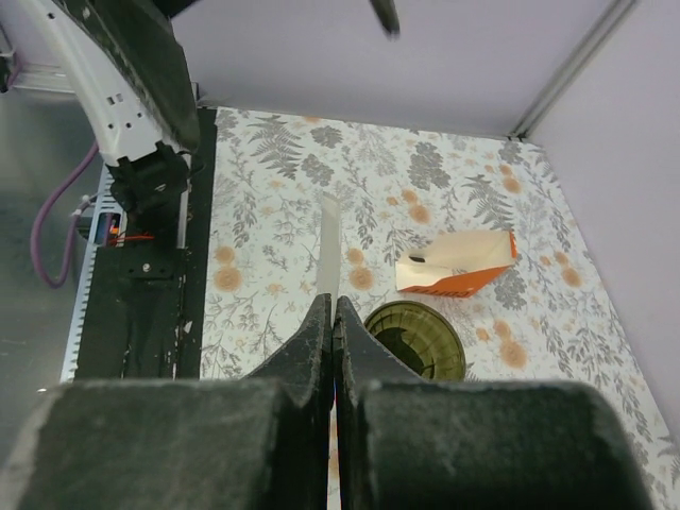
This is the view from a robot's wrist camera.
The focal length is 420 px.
* **depth reading for the surface at <639, 189>:** 27.9 in
* **sensor-to-surface at <269, 163> distance:** 28.6 in
* **viewer distance to the surface at <128, 50>:** 5.6 in
* **depth of the surface at <561, 471>:** 1.2 in
* **nearest to cam (the surface at <323, 150>|the surface at <511, 409>):** the surface at <511, 409>
